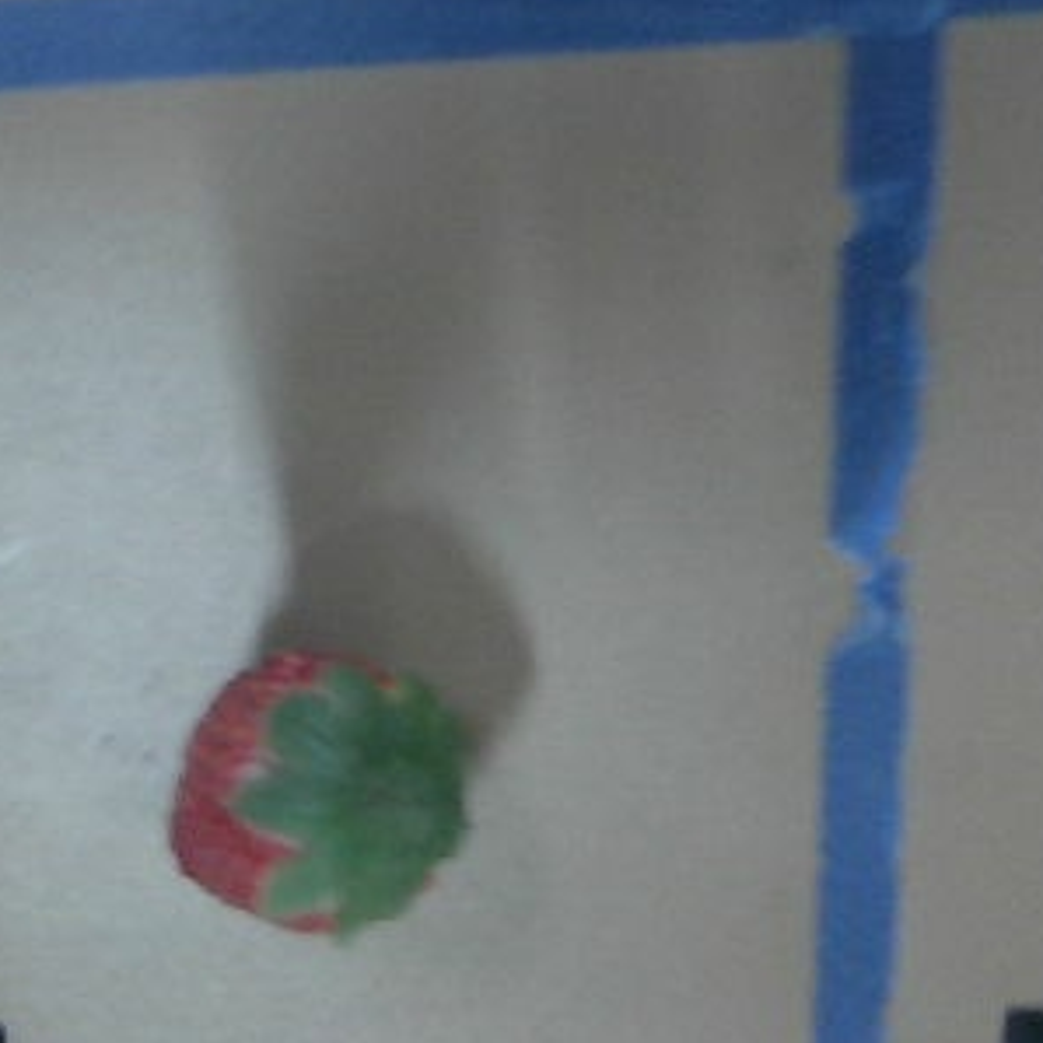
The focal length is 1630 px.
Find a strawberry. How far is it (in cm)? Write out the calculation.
Location: (316, 806)
Edge pixels: (191, 753), (461, 838)
Size in the image = sqrt((461 - 191)**2 + (838 - 753)**2) = 283 px
Physical size ~ 3.1 cm
Distance from the camera = focal length * physical size / size in the image = 1630 * 3.1 / 283 = 17.9 cm
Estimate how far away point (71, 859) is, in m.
0.20
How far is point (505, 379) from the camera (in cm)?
18.1
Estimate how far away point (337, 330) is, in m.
0.18
